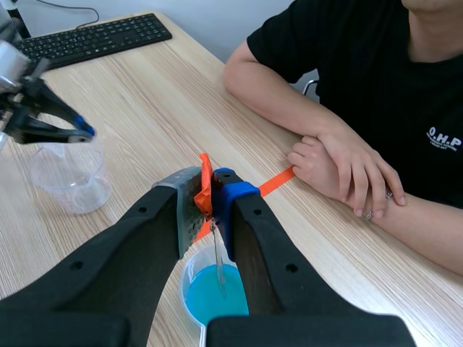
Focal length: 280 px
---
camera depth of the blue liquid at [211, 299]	35.2 cm
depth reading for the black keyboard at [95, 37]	67.9 cm
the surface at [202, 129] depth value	55.1 cm
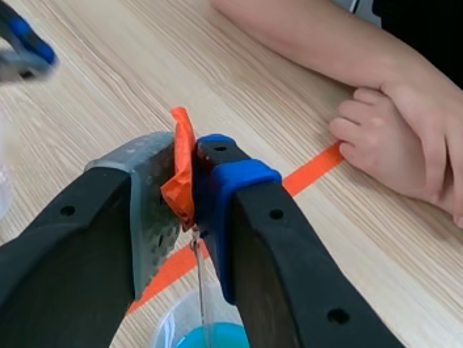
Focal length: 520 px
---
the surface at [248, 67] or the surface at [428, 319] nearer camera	The surface at [428, 319]
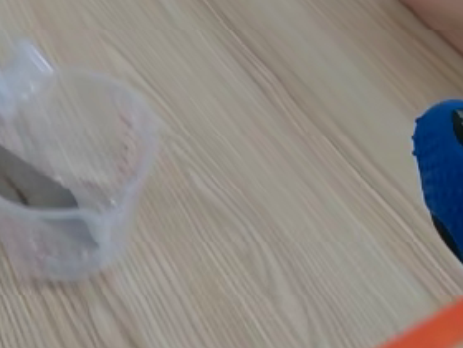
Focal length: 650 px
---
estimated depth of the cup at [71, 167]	39.7 cm
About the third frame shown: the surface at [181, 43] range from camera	48.9 cm
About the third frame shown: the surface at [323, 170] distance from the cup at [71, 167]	16.3 cm
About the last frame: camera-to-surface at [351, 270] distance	39.3 cm
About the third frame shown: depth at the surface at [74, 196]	39.1 cm
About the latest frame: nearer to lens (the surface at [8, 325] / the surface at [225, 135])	The surface at [8, 325]
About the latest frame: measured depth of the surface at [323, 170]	43.6 cm
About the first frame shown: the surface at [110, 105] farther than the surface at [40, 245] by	17.9 cm
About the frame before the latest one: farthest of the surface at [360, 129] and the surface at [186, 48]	The surface at [186, 48]
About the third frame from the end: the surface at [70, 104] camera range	55.8 cm
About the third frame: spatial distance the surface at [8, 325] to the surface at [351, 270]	19.4 cm
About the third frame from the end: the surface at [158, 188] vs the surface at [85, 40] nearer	The surface at [158, 188]
